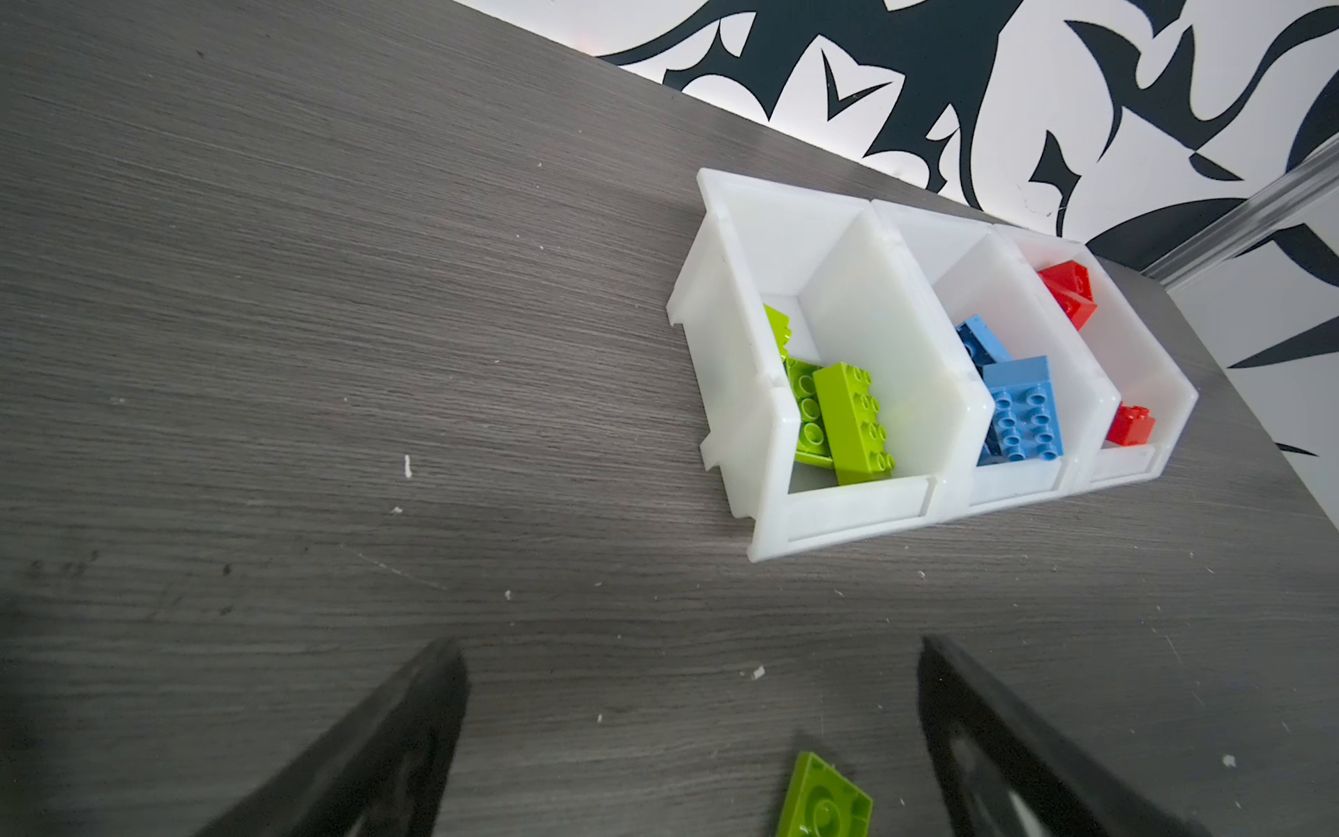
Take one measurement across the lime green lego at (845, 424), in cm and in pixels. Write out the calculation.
Physical span ≈ 3.0 cm
Edge pixels: (825, 430), (877, 417)
Span in the image = sqrt((877 - 825)^2 + (430 - 417)^2) = 54 px
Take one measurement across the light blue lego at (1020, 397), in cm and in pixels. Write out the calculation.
Physical span ≈ 6.3 cm
Edge pixels: (1014, 360), (1031, 458)
Span in the image = sqrt((1031 - 1014)^2 + (458 - 360)^2) = 99 px
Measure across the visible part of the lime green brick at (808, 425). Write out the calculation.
Physical span ≈ 6.6 cm
Edge pixels: (798, 359), (814, 465)
Span in the image = sqrt((814 - 798)^2 + (465 - 359)^2) = 107 px
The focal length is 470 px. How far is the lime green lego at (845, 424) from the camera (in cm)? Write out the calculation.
Depth = focal length * physical span / span in the image = 470 * 3.0 / 54 = 26.1 cm
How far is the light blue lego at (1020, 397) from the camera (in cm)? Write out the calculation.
Depth = focal length * physical span / span in the image = 470 * 6.3 / 99 = 29.9 cm
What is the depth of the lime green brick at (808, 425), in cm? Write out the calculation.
Depth = focal length * physical span / span in the image = 470 * 6.6 / 107 = 29.0 cm
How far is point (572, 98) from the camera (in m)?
0.38
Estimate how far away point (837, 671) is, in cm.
22.7
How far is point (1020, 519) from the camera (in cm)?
32.5
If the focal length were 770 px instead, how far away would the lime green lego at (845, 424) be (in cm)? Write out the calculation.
Depth = focal length * physical span / span in the image = 770 * 3.0 / 54 = 42.8 cm
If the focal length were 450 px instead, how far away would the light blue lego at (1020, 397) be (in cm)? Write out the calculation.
Depth = focal length * physical span / span in the image = 450 * 6.3 / 99 = 28.6 cm
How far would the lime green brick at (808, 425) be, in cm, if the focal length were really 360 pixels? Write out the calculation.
Depth = focal length * physical span / span in the image = 360 * 6.6 / 107 = 22.2 cm
